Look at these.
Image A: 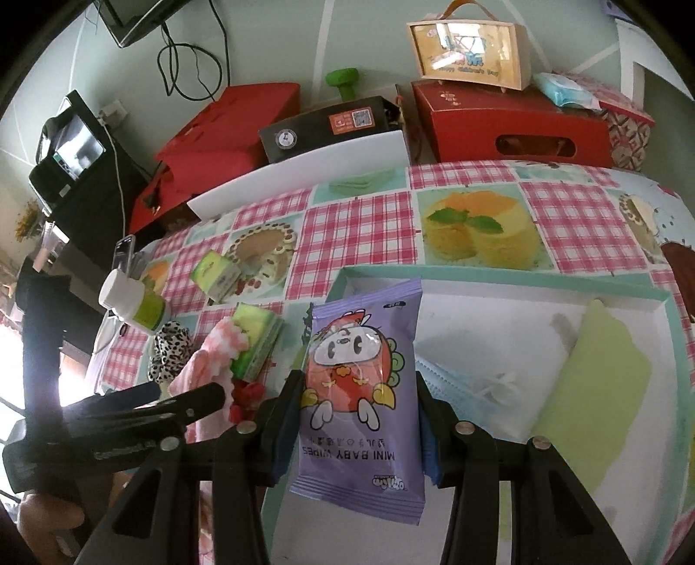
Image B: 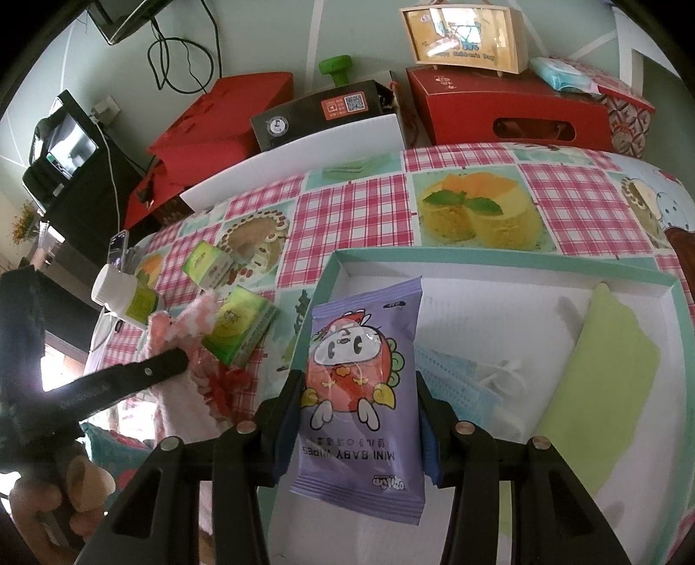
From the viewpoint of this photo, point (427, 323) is 0.170 metres away.
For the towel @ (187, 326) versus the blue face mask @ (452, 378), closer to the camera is the blue face mask.
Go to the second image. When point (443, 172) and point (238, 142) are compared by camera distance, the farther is point (238, 142).
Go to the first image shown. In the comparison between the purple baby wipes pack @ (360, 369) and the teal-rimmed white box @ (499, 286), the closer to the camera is the purple baby wipes pack.
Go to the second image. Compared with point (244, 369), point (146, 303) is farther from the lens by 0.065 metres.
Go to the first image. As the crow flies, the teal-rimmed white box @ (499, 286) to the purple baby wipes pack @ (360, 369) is 0.127 metres.
